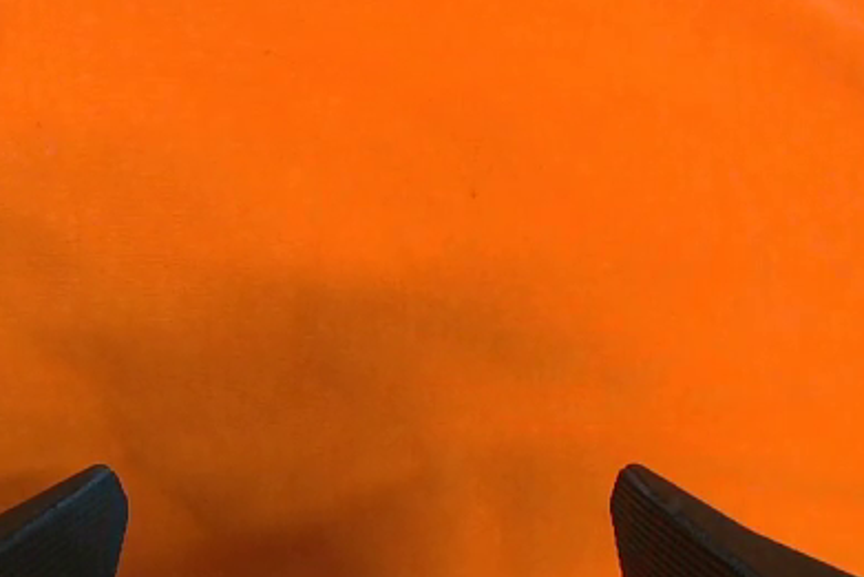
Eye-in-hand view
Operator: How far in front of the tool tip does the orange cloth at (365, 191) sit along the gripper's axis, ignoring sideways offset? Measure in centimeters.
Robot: 6.7 cm
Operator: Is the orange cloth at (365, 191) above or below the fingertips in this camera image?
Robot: above
